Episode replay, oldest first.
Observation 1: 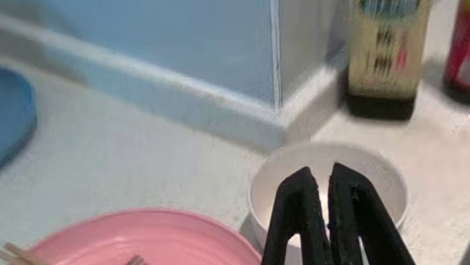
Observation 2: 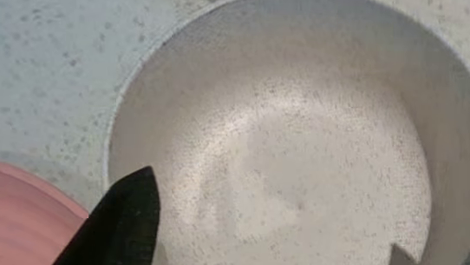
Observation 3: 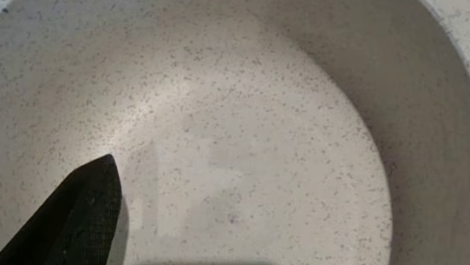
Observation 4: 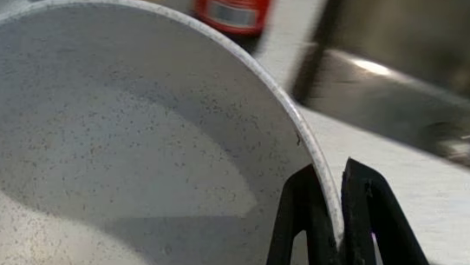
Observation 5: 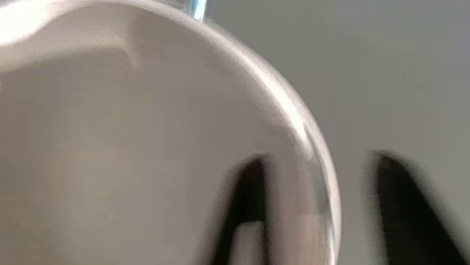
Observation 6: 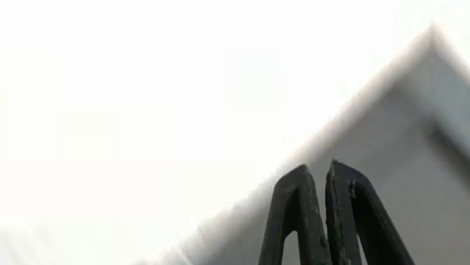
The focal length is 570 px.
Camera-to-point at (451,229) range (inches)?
16.6 in.
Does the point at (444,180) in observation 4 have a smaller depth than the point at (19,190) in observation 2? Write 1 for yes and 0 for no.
0
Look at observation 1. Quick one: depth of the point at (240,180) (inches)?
19.8 in.
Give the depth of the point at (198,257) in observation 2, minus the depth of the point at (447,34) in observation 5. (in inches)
-1.7 in.
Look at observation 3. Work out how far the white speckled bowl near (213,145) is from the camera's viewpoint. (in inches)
6.7 in.
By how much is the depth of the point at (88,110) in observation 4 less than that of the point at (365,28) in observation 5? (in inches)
3.8 in.
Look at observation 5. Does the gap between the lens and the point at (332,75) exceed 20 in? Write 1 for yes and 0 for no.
0
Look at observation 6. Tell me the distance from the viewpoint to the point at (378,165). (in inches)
17.1 in.
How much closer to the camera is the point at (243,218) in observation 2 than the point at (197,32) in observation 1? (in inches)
12.0 in.
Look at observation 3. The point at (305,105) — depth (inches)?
6.7 in.
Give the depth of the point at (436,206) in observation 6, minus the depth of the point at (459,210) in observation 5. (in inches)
6.8 in.
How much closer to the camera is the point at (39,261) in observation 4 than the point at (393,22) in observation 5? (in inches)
3.0 in.
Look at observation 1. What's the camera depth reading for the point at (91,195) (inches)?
20.1 in.
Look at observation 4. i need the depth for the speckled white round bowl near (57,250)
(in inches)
7.2 in.
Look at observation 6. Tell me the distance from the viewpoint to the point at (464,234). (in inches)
16.4 in.
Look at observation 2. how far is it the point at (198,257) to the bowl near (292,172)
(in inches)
1.9 in.
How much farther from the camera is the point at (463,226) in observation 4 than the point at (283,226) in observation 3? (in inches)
9.1 in.
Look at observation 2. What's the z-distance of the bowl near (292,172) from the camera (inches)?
8.5 in.
